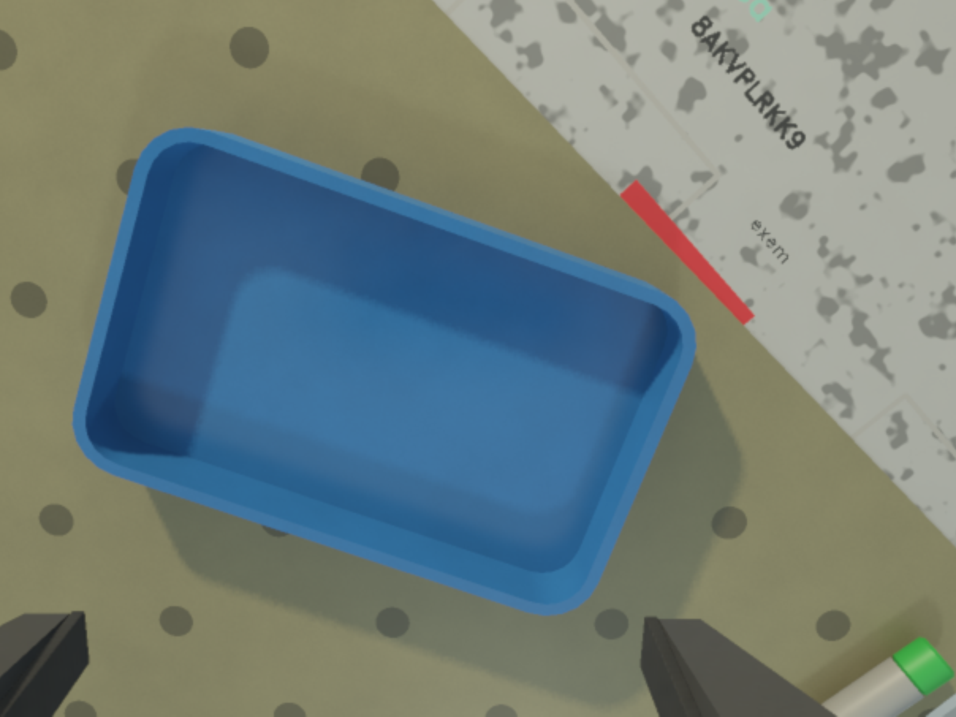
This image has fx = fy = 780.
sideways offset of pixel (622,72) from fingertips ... Right by 0.06 meters.
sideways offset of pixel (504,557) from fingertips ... Right by 0.03 meters.
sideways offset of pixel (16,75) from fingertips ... Left by 0.10 meters.
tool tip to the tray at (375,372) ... 0.11 meters.
